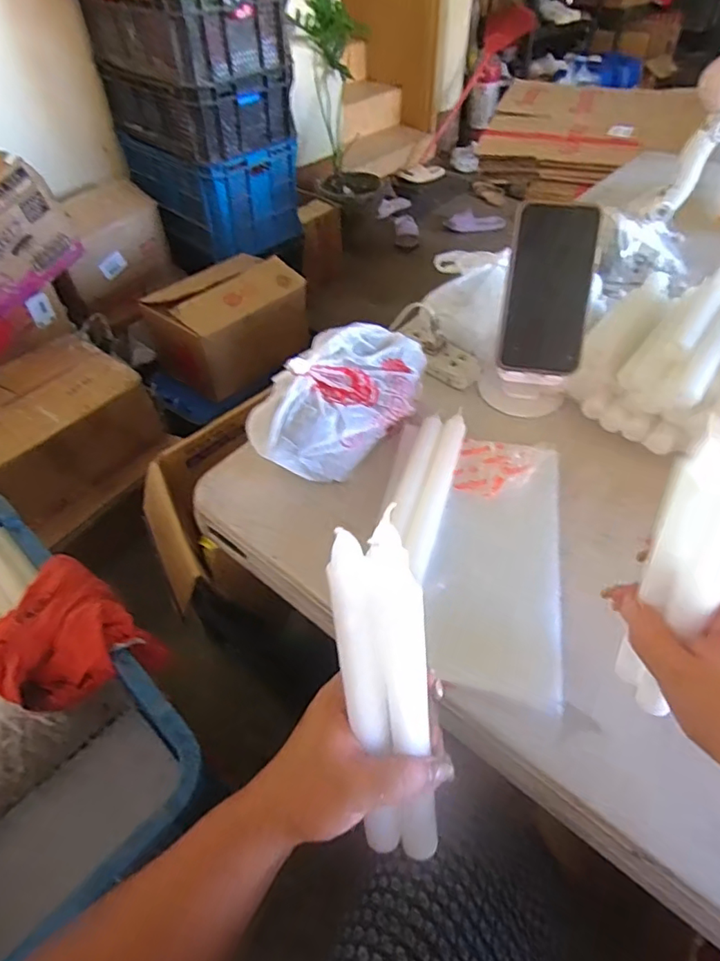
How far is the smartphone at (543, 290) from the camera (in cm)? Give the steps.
Edges: (562, 204), (536, 376)
Actual size across the view: about 16.5 cm
Size in the image = sqrt((562 - 536)^2 + (376 - 204)^2) = 174 px
Focal length: about 550 px
Depth = focal length * actual size / size in the image = 550 * 16.5 / 174 = 52.2 cm
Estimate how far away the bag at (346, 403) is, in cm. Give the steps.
Edges: (272, 463), (406, 336)
Actual size across the view: about 18.3 cm
Size in the image = sqrt((406 - 272)^2 + (463 - 336)^2) = 185 px
Depth = focal length * actual size / size in the image = 550 * 18.3 / 185 = 54.4 cm
